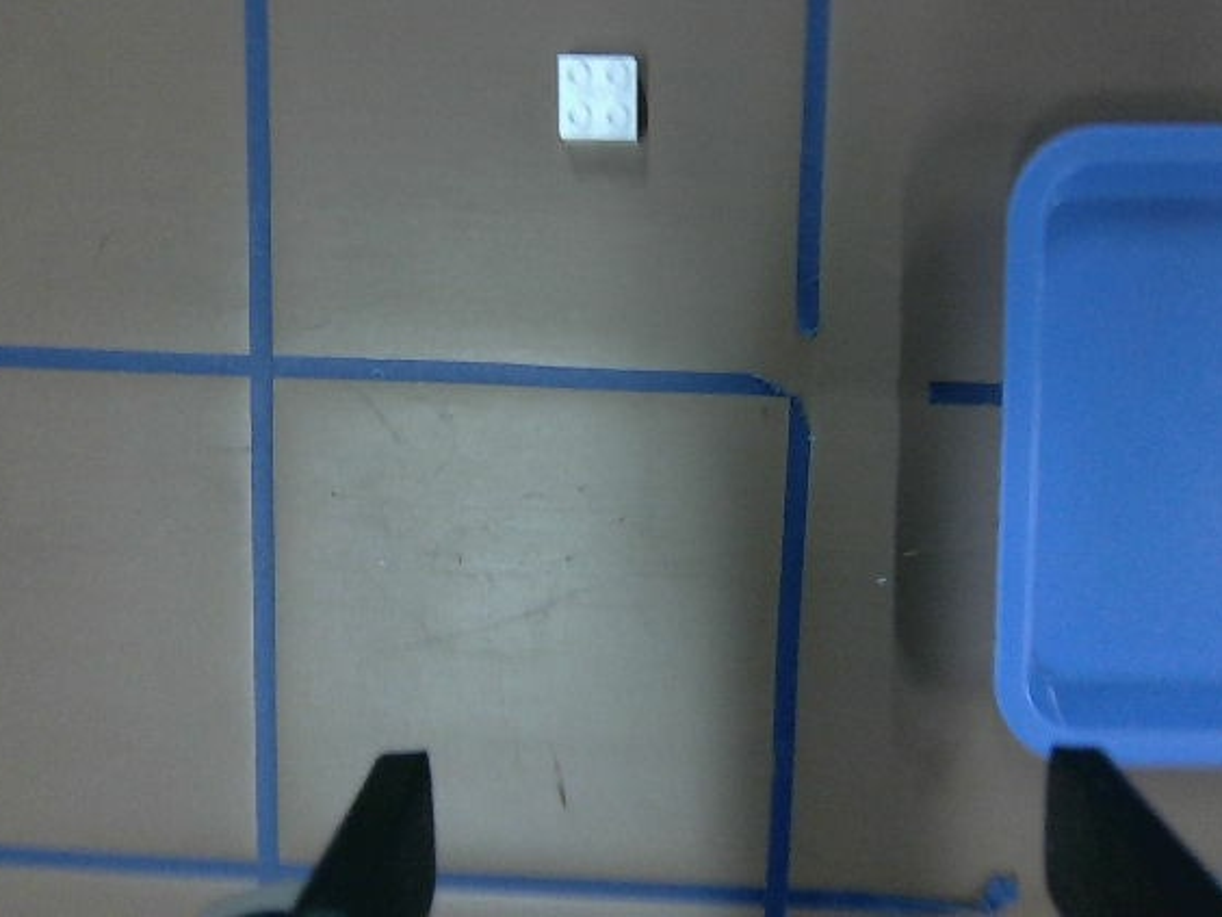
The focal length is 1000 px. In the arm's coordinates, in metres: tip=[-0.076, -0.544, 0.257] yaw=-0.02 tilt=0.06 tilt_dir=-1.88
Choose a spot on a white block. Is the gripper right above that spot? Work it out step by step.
White block: at (601, 98)
Going straight down, the gripper lands at: (705, 425)
Offset right in the image ~ -0.043 m
Offset up in the image ~ 0.139 m
Image right, in the arm's axes = (cos(yaw), sin(yaw)) = (cos(-0.02), sin(-0.02)) = (1.000, -0.020)
Image up, in the arm's axes = (-sin(yaw), cos(yaw)) = (0.020, 1.000)
Move = offset right * image right + offset up * image up = -0.043 * (1.000, -0.020) + 0.139 * (0.020, 1.000) = (-0.040, 0.140) m
Goal = tip + move = (-0.076, -0.544) + (-0.040, 0.140) = (-0.116, -0.404) m
Distance to move = sqrt((-0.040)**2 + 0.140**2) = 0.146 m
Lined up (within 0.02 m)? 0.146 >= 0.02, so no
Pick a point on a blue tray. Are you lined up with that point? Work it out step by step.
Blue tray: at (1177, 547)
Going straight down, the gripper lands at: (705, 425)
Offset right in the image ~ 0.209 m
Offset up in the image ~ -0.055 m
Image right, in the arm's axes = (cos(yaw), sin(yaw)) = (cos(-0.02), sin(-0.02)) = (1.000, -0.020)
Image up, in the arm's axes = (-sin(yaw), cos(yaw)) = (0.020, 1.000)
Move = offset right * image right + offset up * image up = 0.209 * (1.000, -0.020) + (-0.055) * (0.020, 1.000) = (0.208, -0.059) m
Goal = tip + move = (-0.076, -0.544) + (0.208, -0.059) = (0.132, -0.603) m
Distance to move = sqrt(0.208**2 + (-0.059)**2) = 0.216 m
Lined up (within 0.02 m)? 0.216 >= 0.02, so no
